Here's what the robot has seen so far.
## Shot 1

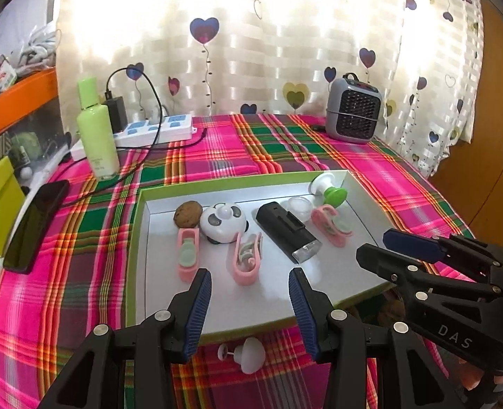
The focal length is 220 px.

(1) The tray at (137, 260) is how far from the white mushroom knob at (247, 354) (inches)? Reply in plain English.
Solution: The direct distance between the white mushroom knob at (247, 354) and the tray at (137, 260) works out to 4.4 in.
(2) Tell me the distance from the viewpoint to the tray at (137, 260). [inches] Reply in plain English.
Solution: The range from the camera to the tray at (137, 260) is 6.0 in.
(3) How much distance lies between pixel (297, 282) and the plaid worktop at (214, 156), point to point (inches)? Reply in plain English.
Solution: Going straight from pixel (297, 282) to the plaid worktop at (214, 156) covers 10.2 in.
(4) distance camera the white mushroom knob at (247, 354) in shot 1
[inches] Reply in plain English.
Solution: The camera depth at the white mushroom knob at (247, 354) in shot 1 is 4.2 in.
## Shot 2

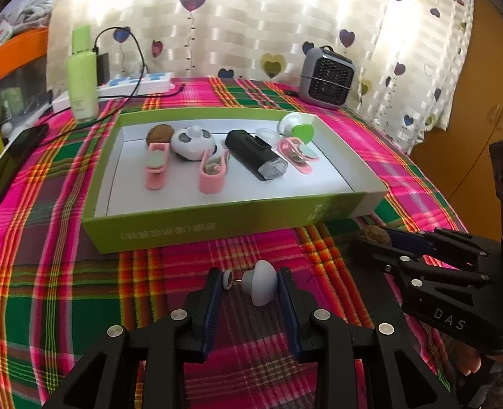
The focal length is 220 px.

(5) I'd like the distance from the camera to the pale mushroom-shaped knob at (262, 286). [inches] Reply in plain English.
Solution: The pale mushroom-shaped knob at (262, 286) appears at a camera distance of 4.1 in.
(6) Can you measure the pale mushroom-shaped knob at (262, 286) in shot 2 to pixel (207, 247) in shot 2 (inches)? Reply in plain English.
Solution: The real-world distance between the pale mushroom-shaped knob at (262, 286) in shot 2 and pixel (207, 247) in shot 2 is approximately 1.9 in.
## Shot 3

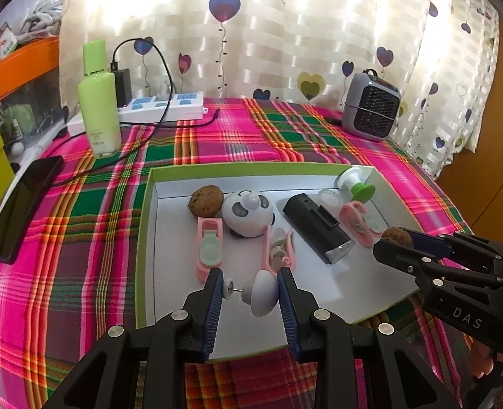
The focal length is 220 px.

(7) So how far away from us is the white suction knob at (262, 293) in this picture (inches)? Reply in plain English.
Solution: The camera is separated from the white suction knob at (262, 293) by 4.0 in.
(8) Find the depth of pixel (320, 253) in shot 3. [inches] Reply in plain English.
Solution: The estimated depth of pixel (320, 253) in shot 3 from the camera is 6.6 in.
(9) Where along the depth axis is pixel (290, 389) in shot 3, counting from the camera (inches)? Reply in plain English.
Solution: The distance between the lens and pixel (290, 389) in shot 3 is 3.7 in.
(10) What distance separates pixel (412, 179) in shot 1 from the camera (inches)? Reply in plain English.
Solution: Looking through the camera, pixel (412, 179) in shot 1 is about 13.1 in away.
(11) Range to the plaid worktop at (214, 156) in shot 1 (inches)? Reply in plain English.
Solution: The depth of the plaid worktop at (214, 156) in shot 1 is 12.6 in.
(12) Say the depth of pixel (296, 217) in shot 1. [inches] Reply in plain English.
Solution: The camera sees pixel (296, 217) in shot 1 at a depth of 7.8 in.
